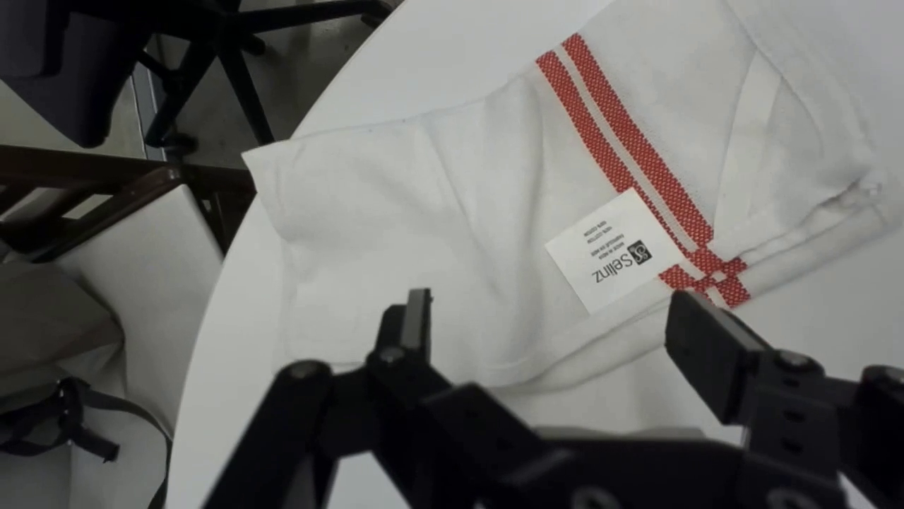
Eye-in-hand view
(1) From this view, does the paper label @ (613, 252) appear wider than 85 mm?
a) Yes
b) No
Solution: b
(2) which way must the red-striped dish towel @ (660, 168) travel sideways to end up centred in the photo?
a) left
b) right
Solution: a
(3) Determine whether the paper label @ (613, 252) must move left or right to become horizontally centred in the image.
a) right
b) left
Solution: b
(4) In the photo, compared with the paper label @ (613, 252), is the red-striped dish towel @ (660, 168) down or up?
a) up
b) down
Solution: a
